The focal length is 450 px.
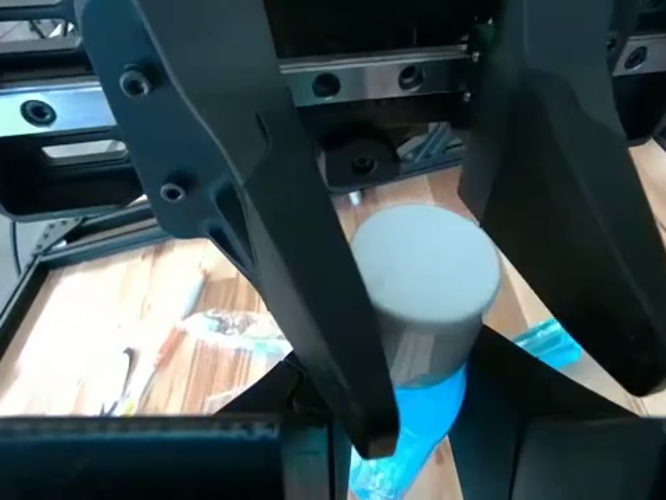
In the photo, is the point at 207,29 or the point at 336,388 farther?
the point at 207,29

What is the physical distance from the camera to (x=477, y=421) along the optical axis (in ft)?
0.243

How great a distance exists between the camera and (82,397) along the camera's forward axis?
43.1 centimetres

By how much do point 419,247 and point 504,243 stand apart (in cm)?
3.4

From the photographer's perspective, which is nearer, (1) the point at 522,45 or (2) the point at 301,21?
(1) the point at 522,45

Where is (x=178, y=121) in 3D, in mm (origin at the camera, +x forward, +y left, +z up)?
(92, 31, 26)

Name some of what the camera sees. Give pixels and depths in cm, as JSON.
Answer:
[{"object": "white cap", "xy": [429, 278], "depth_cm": 6.1}]

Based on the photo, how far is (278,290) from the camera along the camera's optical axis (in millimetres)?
61

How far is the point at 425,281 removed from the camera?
0.061 metres

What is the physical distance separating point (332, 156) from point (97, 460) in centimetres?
9.5

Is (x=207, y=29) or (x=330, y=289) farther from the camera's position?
(x=207, y=29)

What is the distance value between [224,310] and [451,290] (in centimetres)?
41.8

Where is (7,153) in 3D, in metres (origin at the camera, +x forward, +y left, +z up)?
(0.107, 0.075, 0.022)

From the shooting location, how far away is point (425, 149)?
1.610ft

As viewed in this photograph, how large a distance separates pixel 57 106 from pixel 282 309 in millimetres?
74

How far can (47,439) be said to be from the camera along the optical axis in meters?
0.035

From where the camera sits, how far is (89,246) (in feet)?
1.899

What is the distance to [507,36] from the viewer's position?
8.3 cm
